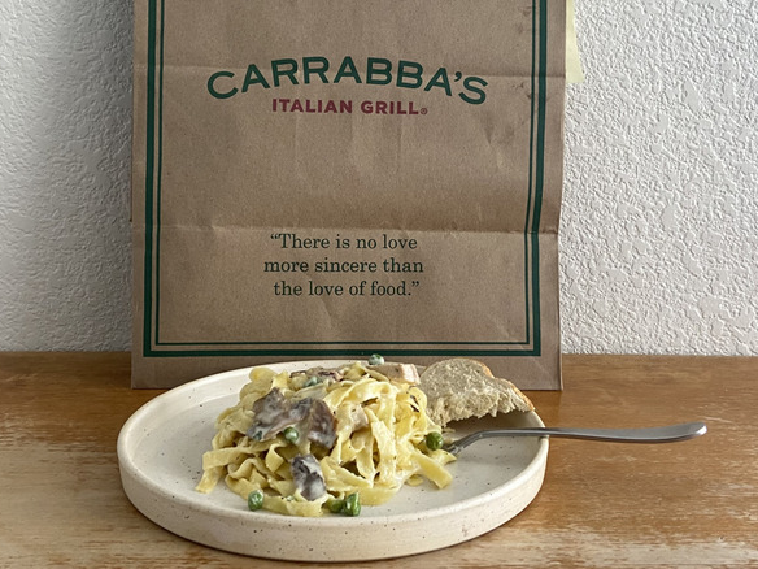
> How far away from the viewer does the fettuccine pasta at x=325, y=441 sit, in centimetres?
76.5 cm
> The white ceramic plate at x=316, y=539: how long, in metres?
0.208 m
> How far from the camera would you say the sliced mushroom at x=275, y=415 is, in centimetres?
77.3 cm
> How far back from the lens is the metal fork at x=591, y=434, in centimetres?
79.6 cm
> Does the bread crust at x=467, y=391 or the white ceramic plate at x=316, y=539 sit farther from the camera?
the bread crust
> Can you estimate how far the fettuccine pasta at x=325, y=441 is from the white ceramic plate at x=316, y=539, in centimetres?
7.6 cm
